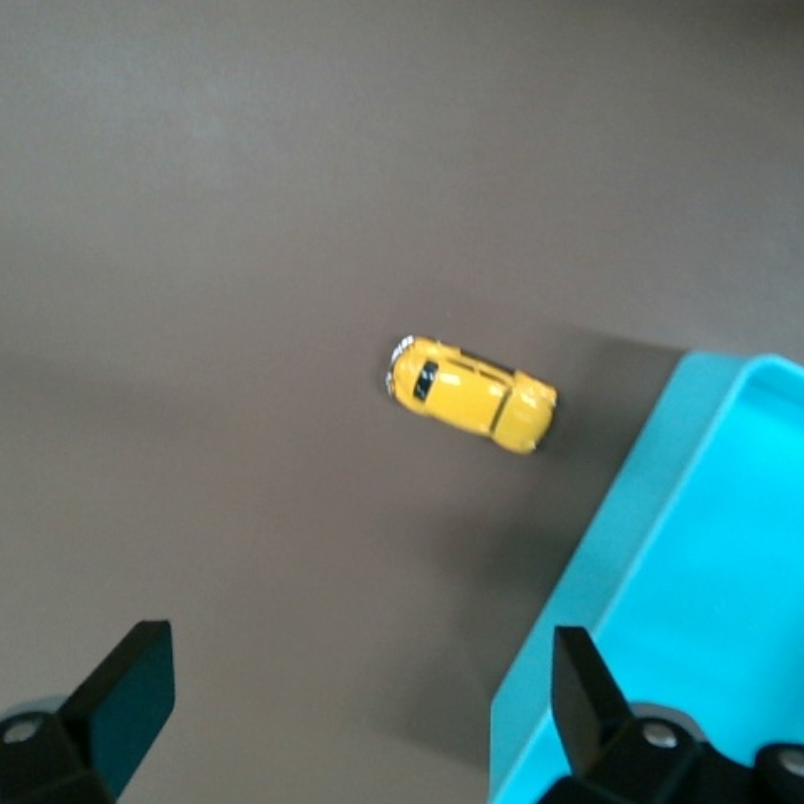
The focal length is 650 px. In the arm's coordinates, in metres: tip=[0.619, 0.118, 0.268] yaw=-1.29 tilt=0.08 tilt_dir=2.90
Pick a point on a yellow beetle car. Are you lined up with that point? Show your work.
Yellow beetle car: at (438, 381)
Going straight down, the gripper lands at: (407, 417)
Error right in the image ≈ 0.020 m
Error up in the image ≈ 0.031 m
Image right, in the arm's axes = (cos(yaw), sin(yaw)) = (cos(-1.29), sin(-1.29)) = (0.277, -0.961)
Image up, in the arm's axes = (-sin(yaw), cos(yaw)) = (0.961, 0.277)
Move = error right × image right + error up × image up = 0.020 × (0.277, -0.961) + 0.031 × (0.961, 0.277) = (0.035, -0.011) m
New position = tip + move = (0.619, 0.118) + (0.035, -0.011) = (0.654, 0.107) m
Distance to move = √(0.035² + (-0.011)²) = 0.037 m
Lined up (within 0.02 m)? 0.037 ≥ 0.02, so no
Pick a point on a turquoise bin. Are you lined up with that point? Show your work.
Turquoise bin: at (751, 578)
Going straight down, the gripper lands at: (407, 417)
Error right in the image ≈ 0.240 m
Error up in the image ≈ -0.117 m
Image right, in the arm's axes = (cos(yaw), sin(yaw)) = (cos(-1.29), sin(-1.29)) = (0.277, -0.961)
Image up, in the arm's axes = (-sin(yaw), cos(yaw)) = (0.961, 0.277)
Move = error right × image right + error up × image up = 0.240 × (0.277, -0.961) + (-0.117) × (0.961, 0.277) = (-0.046, -0.263) m
New position = tip + move = (0.619, 0.118) + (-0.046, -0.263) = (0.573, -0.145) m
Distance to move = √((-0.046)² + (-0.263)²) = 0.267 m
Lined up (within 0.02 m)? 0.267 ≥ 0.02, so no
